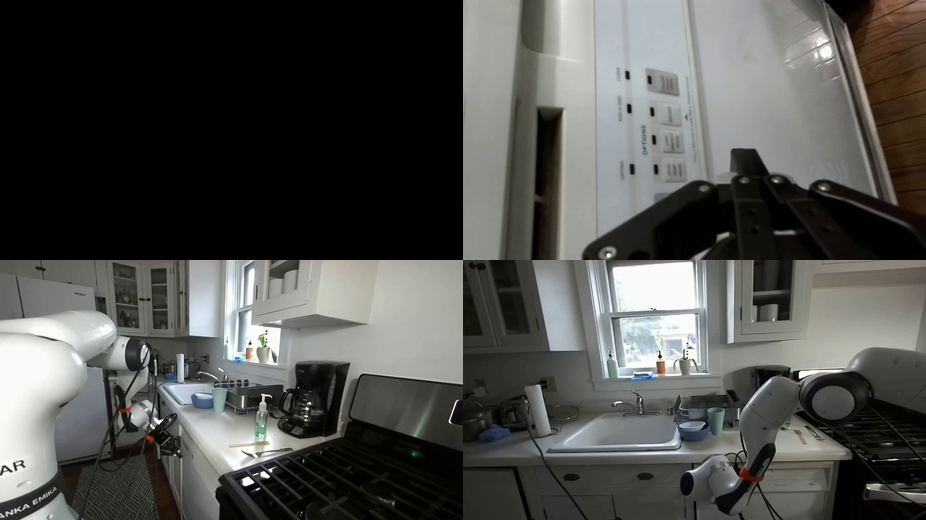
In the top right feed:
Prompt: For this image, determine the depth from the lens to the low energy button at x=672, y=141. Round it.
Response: About 18 cm.

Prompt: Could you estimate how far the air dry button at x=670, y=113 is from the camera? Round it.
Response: About 19 cm.

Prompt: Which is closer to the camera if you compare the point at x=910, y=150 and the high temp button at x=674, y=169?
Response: The high temp button at x=674, y=169.

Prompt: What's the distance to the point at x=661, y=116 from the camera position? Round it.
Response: About 18 cm.

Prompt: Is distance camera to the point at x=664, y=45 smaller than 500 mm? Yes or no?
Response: Yes.

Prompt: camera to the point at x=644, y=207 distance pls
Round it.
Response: About 16 cm.

